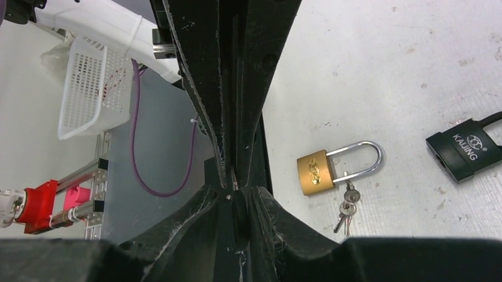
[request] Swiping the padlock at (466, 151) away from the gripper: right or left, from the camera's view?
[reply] right
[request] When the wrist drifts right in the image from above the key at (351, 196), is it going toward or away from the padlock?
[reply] toward
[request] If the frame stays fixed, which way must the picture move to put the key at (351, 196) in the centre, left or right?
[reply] left
